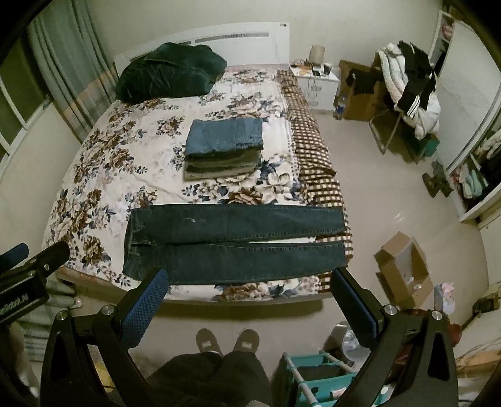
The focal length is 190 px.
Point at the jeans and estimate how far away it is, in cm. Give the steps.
Pixel: (200, 243)
Edges: (234, 204), (235, 283)
Span in the image = √((235 - 234)² + (283 - 204)²) = 79 px
True span ≈ 31.0 cm
Depth = focal length · true span / span in the image = 190 · 31.0 / 79 = 74.6 cm
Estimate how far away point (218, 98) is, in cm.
120.1
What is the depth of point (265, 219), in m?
0.749
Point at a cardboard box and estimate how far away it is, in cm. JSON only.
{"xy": [402, 260], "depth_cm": 95.2}
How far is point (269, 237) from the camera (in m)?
0.723
